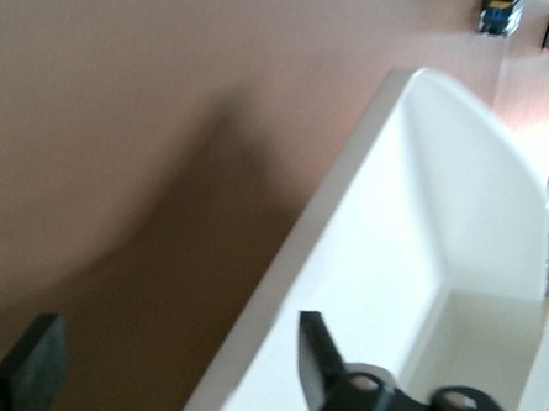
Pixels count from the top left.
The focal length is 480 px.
left-right and up-down from the gripper's centerline to the drawer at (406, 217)	Right by 118 mm, then up by 15 mm.
the drawer forward separation from the gripper tips along the gripper's axis	103 mm.
